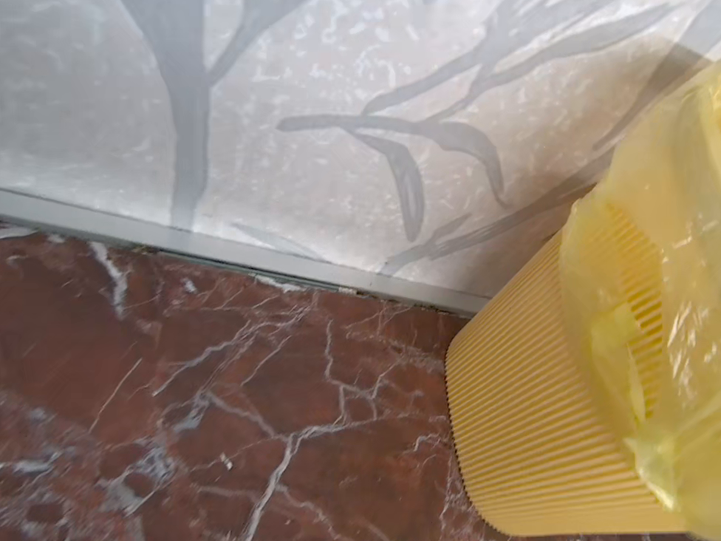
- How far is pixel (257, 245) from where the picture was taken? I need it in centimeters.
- approximately 49.4 cm
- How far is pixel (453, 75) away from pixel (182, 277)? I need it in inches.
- approximately 10.4 in
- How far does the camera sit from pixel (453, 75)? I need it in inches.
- approximately 13.9 in
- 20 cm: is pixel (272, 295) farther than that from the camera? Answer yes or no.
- yes
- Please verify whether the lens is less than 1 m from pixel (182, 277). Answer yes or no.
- yes
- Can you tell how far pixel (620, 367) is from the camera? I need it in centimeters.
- approximately 25.8 cm
